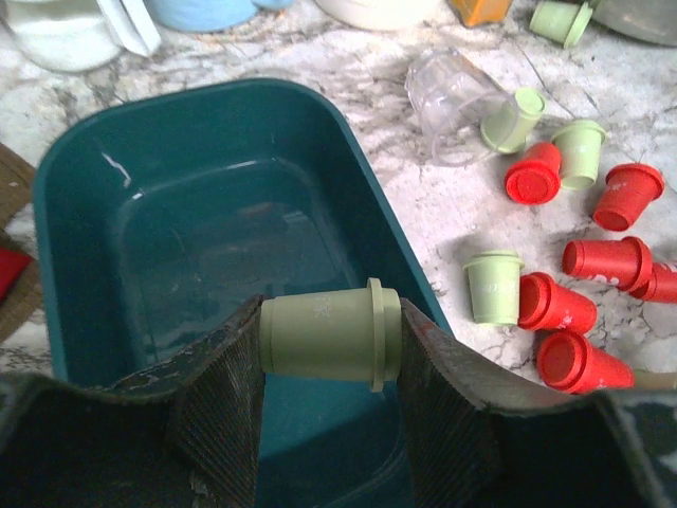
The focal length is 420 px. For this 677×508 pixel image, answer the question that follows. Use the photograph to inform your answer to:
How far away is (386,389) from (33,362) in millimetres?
196

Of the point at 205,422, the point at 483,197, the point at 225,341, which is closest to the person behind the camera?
the point at 205,422

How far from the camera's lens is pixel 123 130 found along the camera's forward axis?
0.756 feet

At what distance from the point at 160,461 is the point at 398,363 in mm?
81

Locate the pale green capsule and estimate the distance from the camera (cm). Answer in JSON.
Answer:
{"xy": [330, 337], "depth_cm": 12.9}

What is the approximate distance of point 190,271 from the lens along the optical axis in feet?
0.825

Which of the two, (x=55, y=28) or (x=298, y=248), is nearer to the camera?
(x=298, y=248)

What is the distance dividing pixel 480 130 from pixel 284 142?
0.154 m

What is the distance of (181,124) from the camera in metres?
0.243

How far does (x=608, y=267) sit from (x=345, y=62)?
0.821 ft

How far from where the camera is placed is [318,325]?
0.131m

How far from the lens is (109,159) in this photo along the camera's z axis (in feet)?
0.778

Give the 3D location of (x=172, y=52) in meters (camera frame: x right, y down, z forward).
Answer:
(-0.133, -0.163, 0.329)

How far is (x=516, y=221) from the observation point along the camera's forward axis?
29.6 cm

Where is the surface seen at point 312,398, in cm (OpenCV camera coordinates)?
(-1.4, 7.9, 22.9)

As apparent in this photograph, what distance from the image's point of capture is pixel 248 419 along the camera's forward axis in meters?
0.108

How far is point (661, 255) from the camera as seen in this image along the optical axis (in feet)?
0.975

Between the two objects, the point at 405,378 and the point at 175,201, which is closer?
the point at 405,378
